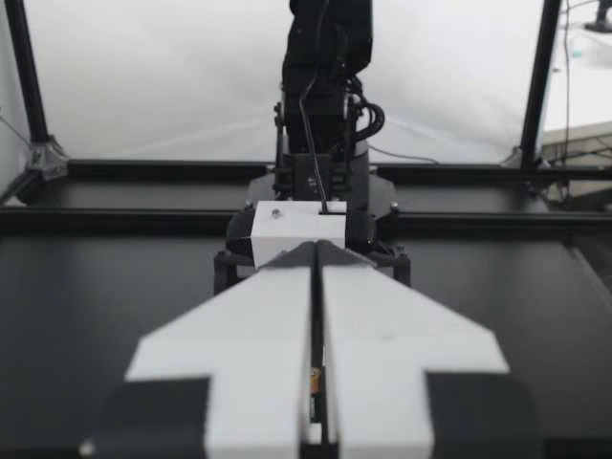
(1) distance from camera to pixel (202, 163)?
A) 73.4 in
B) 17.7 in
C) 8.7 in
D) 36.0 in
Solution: D) 36.0 in
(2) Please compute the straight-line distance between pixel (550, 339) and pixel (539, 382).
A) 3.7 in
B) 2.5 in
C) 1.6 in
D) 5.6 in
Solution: B) 2.5 in
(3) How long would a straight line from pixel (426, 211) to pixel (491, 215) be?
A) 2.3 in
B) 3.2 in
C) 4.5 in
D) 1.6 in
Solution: B) 3.2 in
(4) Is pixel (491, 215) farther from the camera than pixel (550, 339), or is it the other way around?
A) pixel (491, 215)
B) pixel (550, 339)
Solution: A) pixel (491, 215)
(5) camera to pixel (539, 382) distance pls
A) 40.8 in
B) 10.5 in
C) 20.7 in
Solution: C) 20.7 in
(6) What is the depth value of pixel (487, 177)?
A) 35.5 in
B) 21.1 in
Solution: A) 35.5 in
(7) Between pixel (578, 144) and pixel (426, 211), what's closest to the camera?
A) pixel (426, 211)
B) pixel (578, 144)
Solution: A) pixel (426, 211)
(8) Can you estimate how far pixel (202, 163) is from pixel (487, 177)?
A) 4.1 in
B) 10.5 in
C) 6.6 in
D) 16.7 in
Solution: D) 16.7 in
